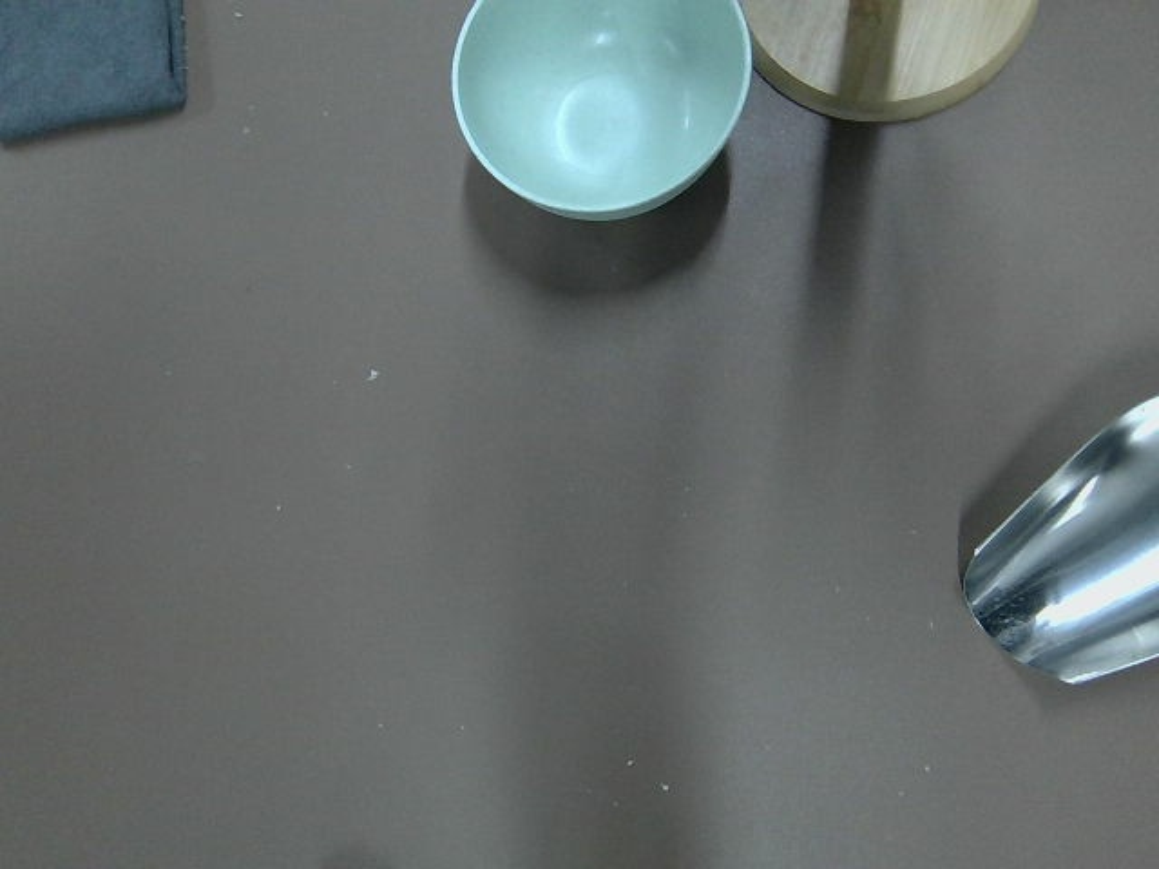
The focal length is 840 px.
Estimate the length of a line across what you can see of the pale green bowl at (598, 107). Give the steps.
Physical span: about 12.7 cm
Opposite edges: (457, 110), (739, 110)
Apparent span = 739 - 457 = 282 px
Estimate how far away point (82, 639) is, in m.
0.437
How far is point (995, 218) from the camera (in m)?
0.397
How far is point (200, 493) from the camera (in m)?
0.437
